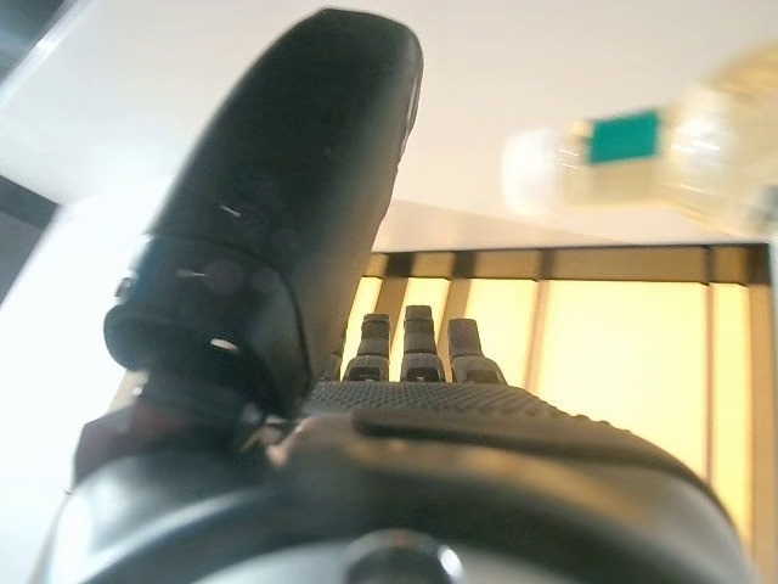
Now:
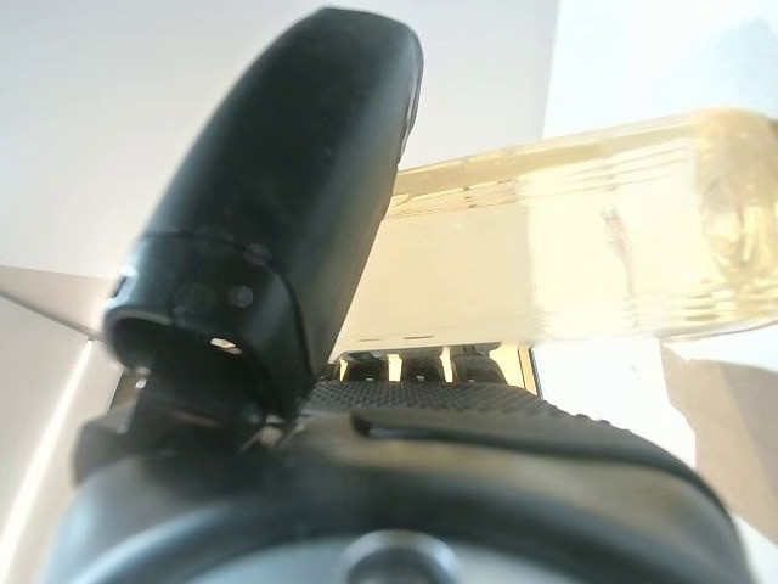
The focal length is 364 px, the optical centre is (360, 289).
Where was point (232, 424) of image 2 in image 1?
on the gripper
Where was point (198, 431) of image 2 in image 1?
on the gripper
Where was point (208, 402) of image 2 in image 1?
on the gripper
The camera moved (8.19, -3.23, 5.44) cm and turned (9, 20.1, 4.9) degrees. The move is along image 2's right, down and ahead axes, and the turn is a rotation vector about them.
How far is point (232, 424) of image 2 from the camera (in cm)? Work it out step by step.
In image 1: it moves with the camera, so can't triangulate
Depth by eye ~ 5.3 cm
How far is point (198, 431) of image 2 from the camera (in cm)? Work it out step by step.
In image 1: it moves with the camera, so can't triangulate
Depth by eye ~ 5.3 cm
